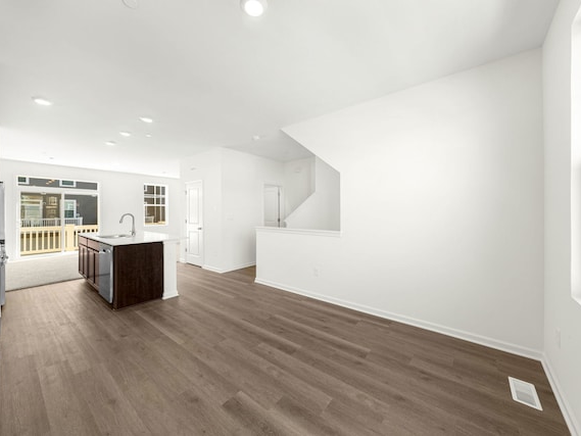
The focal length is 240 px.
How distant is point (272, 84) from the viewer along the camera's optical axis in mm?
2655

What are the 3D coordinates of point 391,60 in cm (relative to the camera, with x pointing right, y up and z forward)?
(97, 151, 225)

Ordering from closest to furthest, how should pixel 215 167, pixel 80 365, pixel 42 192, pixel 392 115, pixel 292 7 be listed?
pixel 292 7, pixel 80 365, pixel 392 115, pixel 215 167, pixel 42 192

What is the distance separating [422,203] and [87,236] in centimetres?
518

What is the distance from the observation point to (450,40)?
6.50 feet

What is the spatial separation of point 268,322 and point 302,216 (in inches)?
104

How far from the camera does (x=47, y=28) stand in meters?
1.82

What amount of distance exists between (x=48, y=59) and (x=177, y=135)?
6.96 feet

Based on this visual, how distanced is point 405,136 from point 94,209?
9157 millimetres

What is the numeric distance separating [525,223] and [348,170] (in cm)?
187

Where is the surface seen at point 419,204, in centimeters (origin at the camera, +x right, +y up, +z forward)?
(147, 15, 267)

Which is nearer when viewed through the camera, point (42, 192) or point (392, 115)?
point (392, 115)

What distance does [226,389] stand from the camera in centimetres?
174

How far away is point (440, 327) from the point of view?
2552 mm

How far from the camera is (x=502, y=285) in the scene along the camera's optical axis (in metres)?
2.23

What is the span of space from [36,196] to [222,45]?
8.19 metres

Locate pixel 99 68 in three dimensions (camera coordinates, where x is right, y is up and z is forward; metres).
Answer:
(-1.89, 1.47, 2.33)

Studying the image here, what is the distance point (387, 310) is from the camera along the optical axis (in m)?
2.92

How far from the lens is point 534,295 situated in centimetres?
210

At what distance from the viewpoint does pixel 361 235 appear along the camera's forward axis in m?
3.13

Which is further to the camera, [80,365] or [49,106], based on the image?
[49,106]

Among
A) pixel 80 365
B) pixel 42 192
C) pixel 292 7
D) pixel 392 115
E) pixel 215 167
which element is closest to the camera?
pixel 292 7
